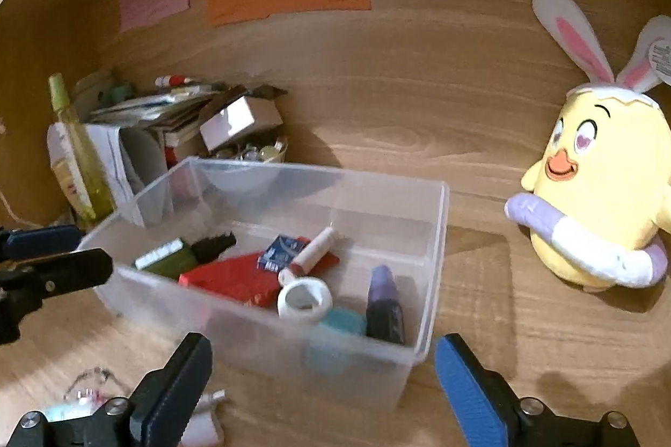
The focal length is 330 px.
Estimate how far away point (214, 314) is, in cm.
17.2
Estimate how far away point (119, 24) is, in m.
0.359
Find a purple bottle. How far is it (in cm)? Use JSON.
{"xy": [385, 323], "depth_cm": 20.3}
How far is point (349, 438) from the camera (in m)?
0.172
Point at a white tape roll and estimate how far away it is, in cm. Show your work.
Pixel: (305, 299)
Opposite edges: (279, 298), (332, 301)
Size in pixels = sqrt((332 - 279)^2 + (301 - 298)^2) = 53 px
Physical size ≈ 3.7 cm
Distance = focal length * physical size / size in pixels = 330 * 3.7 / 53 = 23.0 cm
